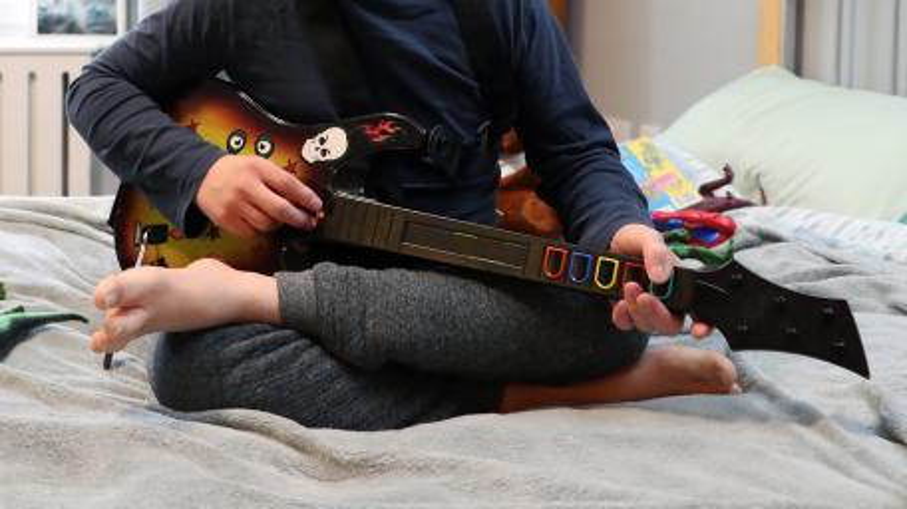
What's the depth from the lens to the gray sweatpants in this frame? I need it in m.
2.13 m
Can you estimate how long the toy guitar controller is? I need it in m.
0.85 m
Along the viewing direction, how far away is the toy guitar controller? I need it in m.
2.16 m
